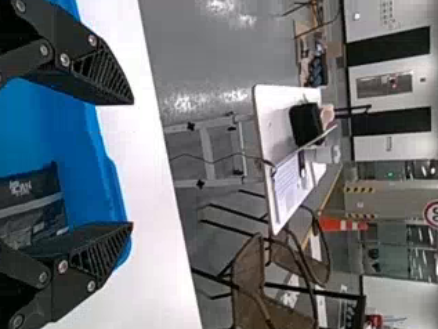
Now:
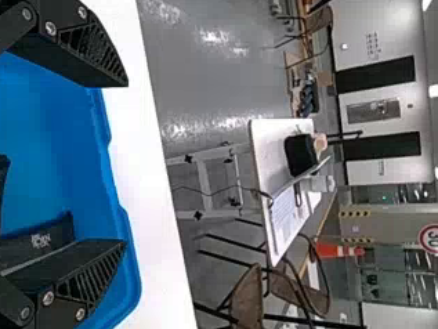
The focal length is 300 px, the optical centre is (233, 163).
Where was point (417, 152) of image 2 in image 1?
[427, 128]
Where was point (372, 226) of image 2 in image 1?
[377, 201]
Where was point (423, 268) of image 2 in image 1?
[425, 244]
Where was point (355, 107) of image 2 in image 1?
[365, 80]
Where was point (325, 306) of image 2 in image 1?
[325, 275]
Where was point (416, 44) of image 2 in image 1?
[434, 14]
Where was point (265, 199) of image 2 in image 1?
[268, 168]
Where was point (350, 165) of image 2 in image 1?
[357, 140]
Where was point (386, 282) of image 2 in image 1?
[387, 256]
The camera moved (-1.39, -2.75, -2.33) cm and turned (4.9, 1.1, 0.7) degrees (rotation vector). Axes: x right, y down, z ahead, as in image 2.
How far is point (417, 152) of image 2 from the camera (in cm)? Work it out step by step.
In image 1: (427, 128)
Lens distortion: small
With the camera's turn undone = (427, 128) rotated by (-4.9, -1.1, -0.7) degrees = (417, 152)
Parallax in x = 417 − 417 = 0 px, too small to triangulate
Depth by eye ≈ 884.1 cm
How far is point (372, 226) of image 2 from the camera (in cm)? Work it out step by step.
In image 1: (377, 201)
Lens distortion: small
With the camera's turn undone = (377, 201) rotated by (-4.9, -1.1, -0.7) degrees = (373, 225)
Parallax in x = 373 − 372 = 1 px, too small to triangulate
Depth by eye ≈ 762.9 cm
